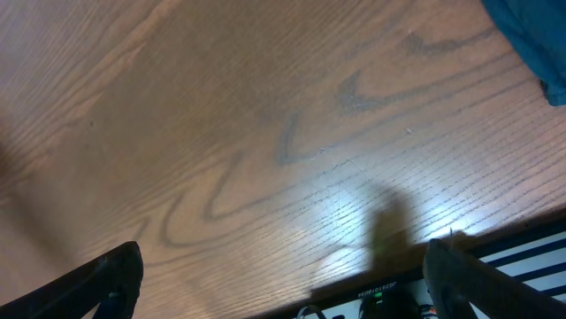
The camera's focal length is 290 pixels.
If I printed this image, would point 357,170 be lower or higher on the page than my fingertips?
higher
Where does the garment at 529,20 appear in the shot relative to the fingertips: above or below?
above
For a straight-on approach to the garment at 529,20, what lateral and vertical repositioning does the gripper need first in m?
0.189 m right, then 0.076 m up
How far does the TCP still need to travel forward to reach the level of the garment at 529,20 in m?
0.171 m
